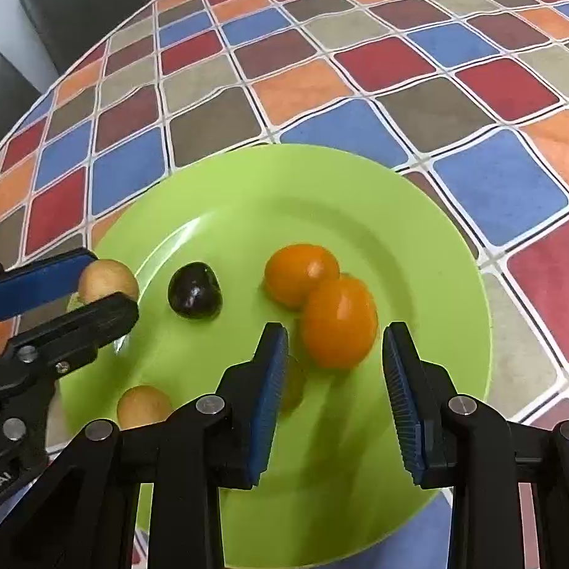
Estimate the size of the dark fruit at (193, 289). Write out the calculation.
True size ≈ 2.7 cm
Endpoints: (190, 263), (198, 319)
Apparent size = √((198 - 190)² + (319 - 263)²) = 57 px
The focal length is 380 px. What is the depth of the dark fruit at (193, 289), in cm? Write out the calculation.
Depth = focal length × true size / apparent size = 380 × 2.7 / 57 = 18.0 cm
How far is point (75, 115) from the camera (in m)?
0.33
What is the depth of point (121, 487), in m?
0.06
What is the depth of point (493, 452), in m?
0.06
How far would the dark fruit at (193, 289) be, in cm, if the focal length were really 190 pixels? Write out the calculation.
Depth = focal length × true size / apparent size = 190 × 2.7 / 57 = 9.0 cm
